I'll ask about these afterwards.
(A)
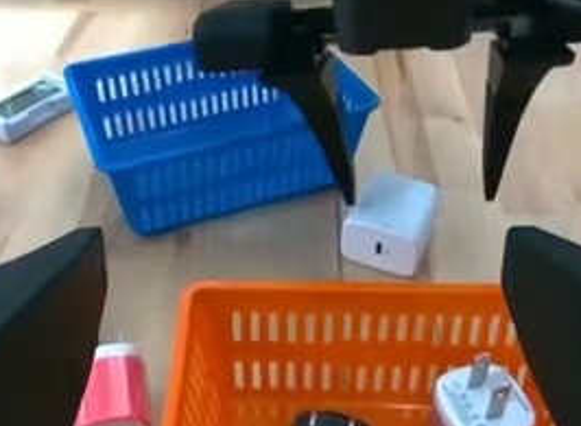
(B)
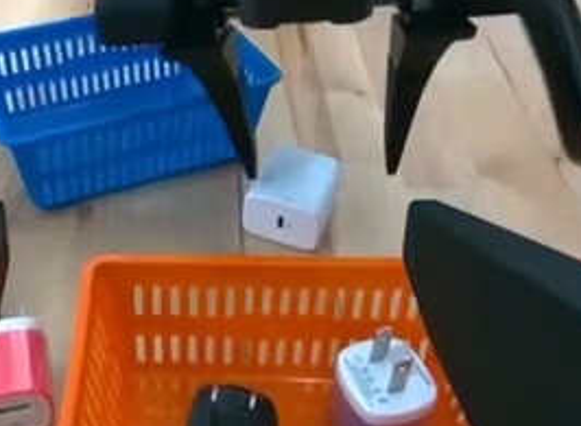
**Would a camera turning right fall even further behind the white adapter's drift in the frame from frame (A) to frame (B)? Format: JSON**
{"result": "yes"}

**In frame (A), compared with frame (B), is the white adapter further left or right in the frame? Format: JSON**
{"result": "right"}

